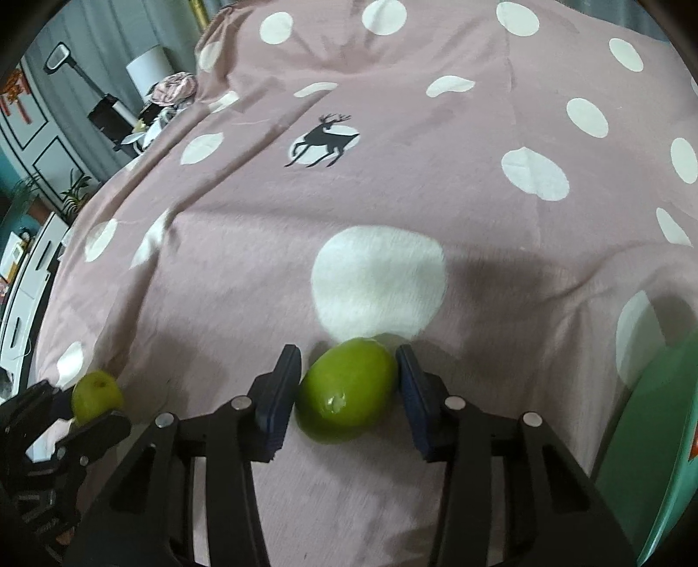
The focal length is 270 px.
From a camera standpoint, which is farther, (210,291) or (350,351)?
(210,291)

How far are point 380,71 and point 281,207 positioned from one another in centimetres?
30.4

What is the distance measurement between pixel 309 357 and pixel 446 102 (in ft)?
0.981

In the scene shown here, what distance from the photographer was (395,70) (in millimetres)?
295

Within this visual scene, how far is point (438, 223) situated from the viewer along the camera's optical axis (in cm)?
16.2

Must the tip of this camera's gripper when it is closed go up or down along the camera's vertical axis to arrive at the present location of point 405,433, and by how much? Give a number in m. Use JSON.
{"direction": "down", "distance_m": 0.032}

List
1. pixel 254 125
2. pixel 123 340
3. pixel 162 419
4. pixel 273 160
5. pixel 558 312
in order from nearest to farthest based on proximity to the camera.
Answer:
pixel 162 419, pixel 558 312, pixel 123 340, pixel 273 160, pixel 254 125

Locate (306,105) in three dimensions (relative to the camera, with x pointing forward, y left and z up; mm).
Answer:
(290, 57, 235)

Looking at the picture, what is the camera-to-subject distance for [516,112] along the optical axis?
0.699 feet

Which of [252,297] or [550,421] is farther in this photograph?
[252,297]

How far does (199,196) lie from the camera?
0.632ft

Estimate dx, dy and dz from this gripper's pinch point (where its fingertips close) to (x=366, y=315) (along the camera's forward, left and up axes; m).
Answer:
(0.007, -0.007, 0.021)

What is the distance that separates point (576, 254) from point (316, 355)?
0.181m

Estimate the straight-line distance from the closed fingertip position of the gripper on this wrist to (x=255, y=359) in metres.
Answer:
0.055

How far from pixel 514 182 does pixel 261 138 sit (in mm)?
250

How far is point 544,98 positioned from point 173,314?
0.462 meters

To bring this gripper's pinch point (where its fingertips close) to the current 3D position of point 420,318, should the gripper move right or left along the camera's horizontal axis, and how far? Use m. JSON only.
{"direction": "right", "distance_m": 0.034}

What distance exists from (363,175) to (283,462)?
0.198 metres

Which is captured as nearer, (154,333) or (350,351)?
(350,351)

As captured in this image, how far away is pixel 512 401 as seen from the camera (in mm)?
99

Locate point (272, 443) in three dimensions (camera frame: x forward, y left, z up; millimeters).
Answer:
(69, 24, -48)

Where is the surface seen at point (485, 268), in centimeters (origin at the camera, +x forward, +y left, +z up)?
(11.5, -6.4, 0.8)

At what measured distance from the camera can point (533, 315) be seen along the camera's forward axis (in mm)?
103

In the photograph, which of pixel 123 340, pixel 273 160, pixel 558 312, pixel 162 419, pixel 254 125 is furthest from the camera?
pixel 254 125

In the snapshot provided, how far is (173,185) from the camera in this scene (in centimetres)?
25.3

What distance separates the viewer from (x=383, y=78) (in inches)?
11.91

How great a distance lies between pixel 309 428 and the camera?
0.093m
